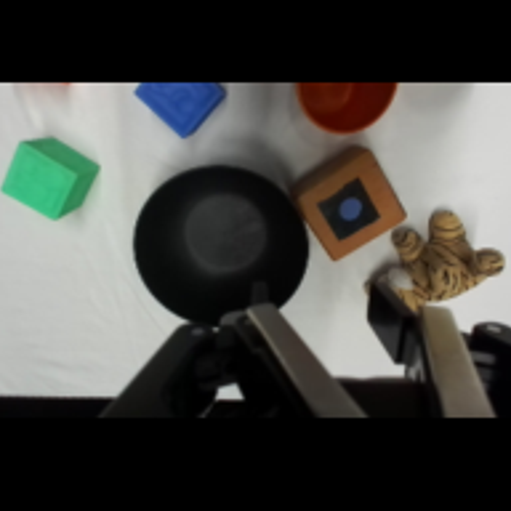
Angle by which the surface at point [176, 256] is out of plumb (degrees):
40
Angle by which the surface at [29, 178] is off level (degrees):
2
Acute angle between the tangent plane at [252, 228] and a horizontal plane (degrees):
0
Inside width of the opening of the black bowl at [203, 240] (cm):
16.5
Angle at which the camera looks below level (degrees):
69
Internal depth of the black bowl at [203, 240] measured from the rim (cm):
5.6
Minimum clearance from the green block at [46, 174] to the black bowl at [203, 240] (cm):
6.6
